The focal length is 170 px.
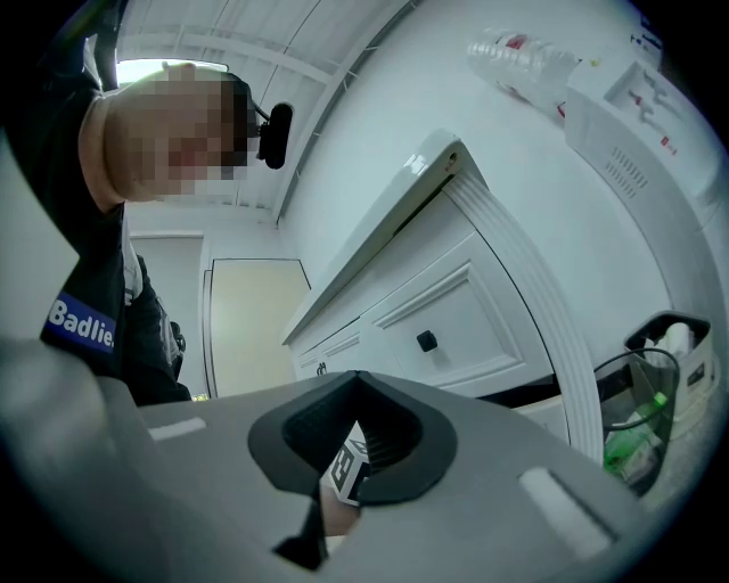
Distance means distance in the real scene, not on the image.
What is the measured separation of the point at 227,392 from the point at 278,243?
186.8cm

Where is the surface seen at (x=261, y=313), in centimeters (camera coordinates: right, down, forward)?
(-82.4, 19.1, 126.3)

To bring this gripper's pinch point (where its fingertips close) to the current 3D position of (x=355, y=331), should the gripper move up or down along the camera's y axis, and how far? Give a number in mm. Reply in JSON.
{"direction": "down", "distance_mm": 51}

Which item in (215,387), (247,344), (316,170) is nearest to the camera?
(215,387)

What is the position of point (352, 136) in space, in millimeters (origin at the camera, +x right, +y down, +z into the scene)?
(-87, -1227, 1095)

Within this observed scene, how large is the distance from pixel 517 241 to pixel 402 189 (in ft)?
0.583

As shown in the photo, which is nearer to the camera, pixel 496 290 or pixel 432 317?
pixel 496 290

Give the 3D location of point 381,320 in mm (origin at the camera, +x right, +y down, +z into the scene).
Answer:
(36, 62, 345)

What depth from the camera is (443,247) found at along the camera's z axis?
0.249 meters

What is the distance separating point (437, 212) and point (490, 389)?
28.2 centimetres

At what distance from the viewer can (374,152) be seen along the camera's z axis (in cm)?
95.3

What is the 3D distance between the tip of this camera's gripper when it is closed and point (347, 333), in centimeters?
34.4

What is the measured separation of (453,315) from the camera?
0.785 ft

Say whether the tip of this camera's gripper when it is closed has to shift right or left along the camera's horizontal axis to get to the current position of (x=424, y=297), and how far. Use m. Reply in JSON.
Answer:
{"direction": "right", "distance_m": 0.107}

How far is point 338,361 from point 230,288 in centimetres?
130.1

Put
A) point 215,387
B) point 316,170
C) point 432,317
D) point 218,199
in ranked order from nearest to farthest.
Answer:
point 432,317 < point 215,387 < point 316,170 < point 218,199

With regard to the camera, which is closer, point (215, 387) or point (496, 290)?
point (496, 290)

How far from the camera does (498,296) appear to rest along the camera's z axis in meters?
0.188

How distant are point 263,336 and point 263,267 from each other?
731mm

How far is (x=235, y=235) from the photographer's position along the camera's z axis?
1850mm

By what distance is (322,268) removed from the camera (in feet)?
4.882

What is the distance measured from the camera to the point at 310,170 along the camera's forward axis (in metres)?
1.641

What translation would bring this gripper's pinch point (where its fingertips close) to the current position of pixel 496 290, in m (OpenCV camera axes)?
(0.179, -0.052, 0.084)

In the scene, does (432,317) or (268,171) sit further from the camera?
(268,171)

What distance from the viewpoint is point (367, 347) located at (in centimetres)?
38.8

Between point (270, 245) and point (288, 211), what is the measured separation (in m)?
0.544

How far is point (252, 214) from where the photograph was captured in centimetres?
209.0
